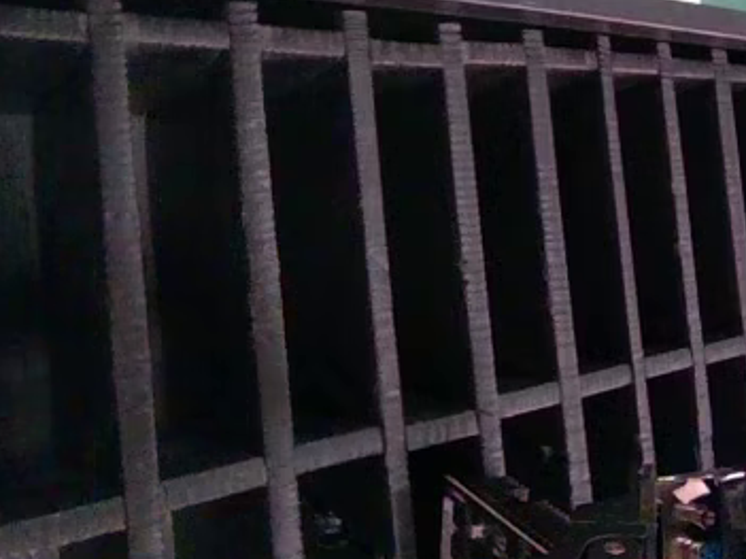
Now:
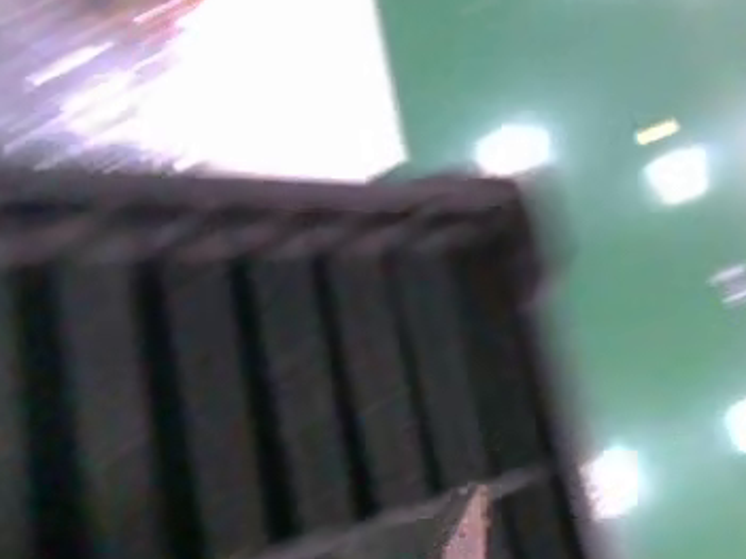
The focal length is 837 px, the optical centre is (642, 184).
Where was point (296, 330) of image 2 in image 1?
[687, 158]
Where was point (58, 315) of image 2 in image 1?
[521, 125]
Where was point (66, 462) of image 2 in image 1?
[527, 256]
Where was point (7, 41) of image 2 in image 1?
out of view
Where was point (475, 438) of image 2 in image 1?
out of view
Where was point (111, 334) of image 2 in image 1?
[559, 148]
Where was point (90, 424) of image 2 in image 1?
[548, 227]
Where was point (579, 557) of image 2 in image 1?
out of view
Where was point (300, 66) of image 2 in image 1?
out of view
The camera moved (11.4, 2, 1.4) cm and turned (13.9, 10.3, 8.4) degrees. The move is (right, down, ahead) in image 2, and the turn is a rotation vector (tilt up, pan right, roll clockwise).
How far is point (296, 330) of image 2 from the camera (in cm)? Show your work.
In image 1: (687, 158)
Lens distortion: small
With the camera's turn undone = (687, 158) rotated by (-13.9, -10.3, -8.4) degrees = (546, 369)
Shift in x = 546 - 296 = 250 px
Pixels from centre = 546 - 642 = -96 px
Depth = (focal length * move right - pixels from centre * move ahead) / shift = (837 * 11.4 - (-96) * 1.4) / 250 = (9541.8 - (-134.4)) / 250 = 9676.2 / 250 = 38.7 cm
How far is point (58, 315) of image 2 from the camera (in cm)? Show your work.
In image 1: (521, 125)
Lens distortion: too large to triangulate
Depth by eye ≈ 31.4 cm
